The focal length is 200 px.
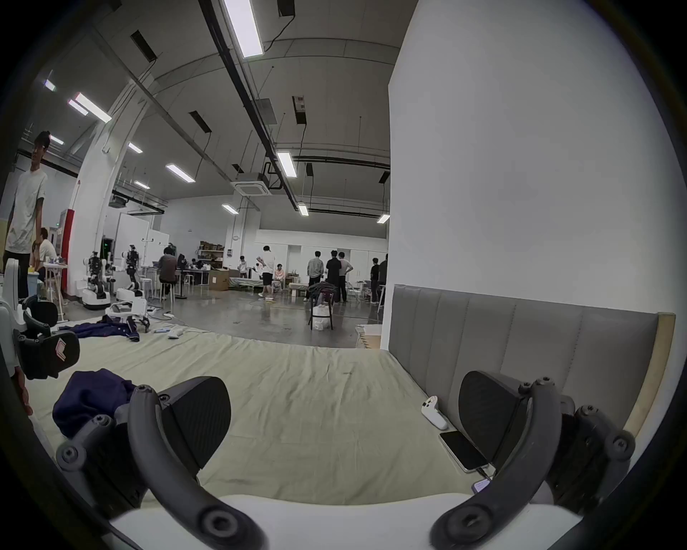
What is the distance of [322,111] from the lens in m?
4.39

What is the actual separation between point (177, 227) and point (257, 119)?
7355 millimetres

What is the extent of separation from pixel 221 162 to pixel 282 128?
302.9 cm

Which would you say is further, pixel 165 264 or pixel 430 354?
pixel 165 264

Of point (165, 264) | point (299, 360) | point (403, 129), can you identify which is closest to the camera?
point (299, 360)

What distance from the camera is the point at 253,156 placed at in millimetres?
6042

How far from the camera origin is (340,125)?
489.3 cm

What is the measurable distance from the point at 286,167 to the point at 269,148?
65.9 centimetres

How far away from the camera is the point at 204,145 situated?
5022 millimetres

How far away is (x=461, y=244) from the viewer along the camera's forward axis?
1.919 ft

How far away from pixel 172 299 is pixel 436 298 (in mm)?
5205

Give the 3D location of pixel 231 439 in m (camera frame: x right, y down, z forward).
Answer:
(-0.261, 0.382, 0.325)

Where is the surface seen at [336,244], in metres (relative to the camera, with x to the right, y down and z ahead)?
(-0.254, -1.204, 7.730)

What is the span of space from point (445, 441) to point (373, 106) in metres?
6.19

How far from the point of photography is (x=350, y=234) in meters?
7.96

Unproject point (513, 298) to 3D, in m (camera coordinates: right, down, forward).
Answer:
(0.364, 0.048, 0.333)

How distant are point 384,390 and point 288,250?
7.47 m

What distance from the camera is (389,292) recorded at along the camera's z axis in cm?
145.5

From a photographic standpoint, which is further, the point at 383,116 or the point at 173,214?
the point at 173,214

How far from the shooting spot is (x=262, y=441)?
0.35 m

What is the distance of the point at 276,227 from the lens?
7.73 m

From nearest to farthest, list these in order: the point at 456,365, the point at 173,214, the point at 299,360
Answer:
1. the point at 456,365
2. the point at 299,360
3. the point at 173,214

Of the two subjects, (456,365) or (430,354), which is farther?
(430,354)
